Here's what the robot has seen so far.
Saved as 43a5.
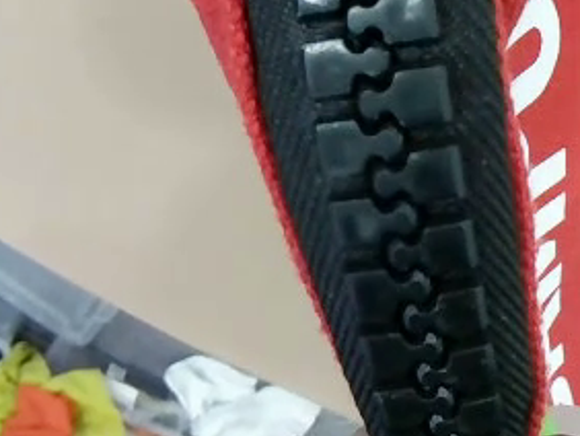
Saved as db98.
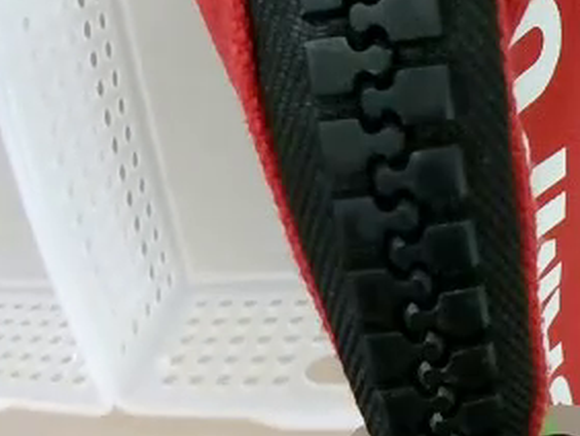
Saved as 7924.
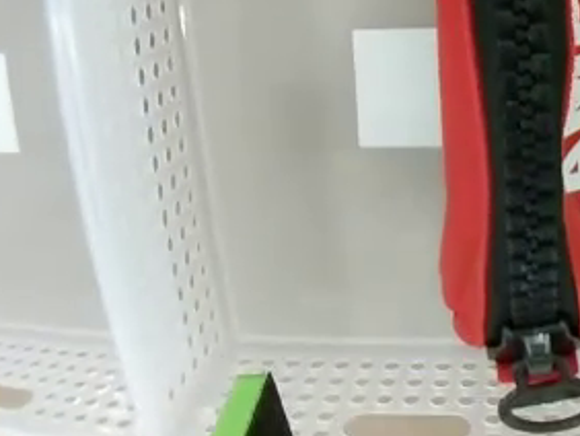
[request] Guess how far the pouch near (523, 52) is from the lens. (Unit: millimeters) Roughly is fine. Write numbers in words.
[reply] one hundred eighty-six millimetres
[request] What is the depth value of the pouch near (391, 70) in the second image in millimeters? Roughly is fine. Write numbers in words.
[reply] sixty-four millimetres
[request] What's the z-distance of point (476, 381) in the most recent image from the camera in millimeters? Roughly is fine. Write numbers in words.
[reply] three hundred eighteen millimetres
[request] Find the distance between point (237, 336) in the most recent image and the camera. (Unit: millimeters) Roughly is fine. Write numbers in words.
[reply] three hundred sixty-eight millimetres
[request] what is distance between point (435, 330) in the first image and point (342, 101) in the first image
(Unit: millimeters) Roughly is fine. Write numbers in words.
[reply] twenty-six millimetres
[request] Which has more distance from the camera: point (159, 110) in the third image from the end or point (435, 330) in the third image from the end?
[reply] point (159, 110) in the third image from the end
